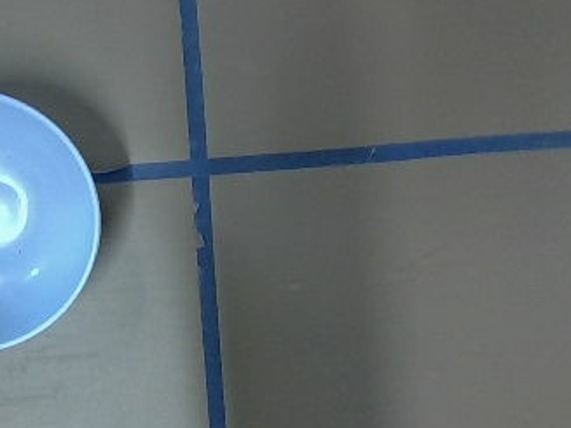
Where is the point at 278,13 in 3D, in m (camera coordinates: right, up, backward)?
(-0.004, 0.114, -0.463)

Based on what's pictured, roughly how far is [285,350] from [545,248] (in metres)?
0.17

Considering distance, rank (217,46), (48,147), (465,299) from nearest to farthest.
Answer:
(48,147)
(217,46)
(465,299)

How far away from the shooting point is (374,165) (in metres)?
0.48

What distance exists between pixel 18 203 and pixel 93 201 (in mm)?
66

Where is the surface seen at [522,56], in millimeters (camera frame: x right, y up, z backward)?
(135, 90, -483)

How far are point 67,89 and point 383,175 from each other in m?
0.19

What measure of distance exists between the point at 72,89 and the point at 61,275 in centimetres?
10.6

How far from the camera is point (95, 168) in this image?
1.515 feet

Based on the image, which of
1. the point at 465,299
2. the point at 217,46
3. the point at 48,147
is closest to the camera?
the point at 48,147

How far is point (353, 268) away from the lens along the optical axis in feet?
1.59

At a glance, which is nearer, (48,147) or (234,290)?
(48,147)

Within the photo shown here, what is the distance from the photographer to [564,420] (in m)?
0.51

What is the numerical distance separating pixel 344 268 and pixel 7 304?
7.69 inches

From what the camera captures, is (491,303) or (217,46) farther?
(491,303)

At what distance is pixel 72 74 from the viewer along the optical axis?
0.45 metres

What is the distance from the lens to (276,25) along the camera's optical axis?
46.3cm

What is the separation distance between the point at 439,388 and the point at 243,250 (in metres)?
0.14

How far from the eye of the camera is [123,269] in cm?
46.9

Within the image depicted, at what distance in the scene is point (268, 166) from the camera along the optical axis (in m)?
0.47

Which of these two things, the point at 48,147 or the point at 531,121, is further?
the point at 531,121

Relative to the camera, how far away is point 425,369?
49.5cm

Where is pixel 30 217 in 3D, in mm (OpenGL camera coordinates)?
(-146, -2, -452)
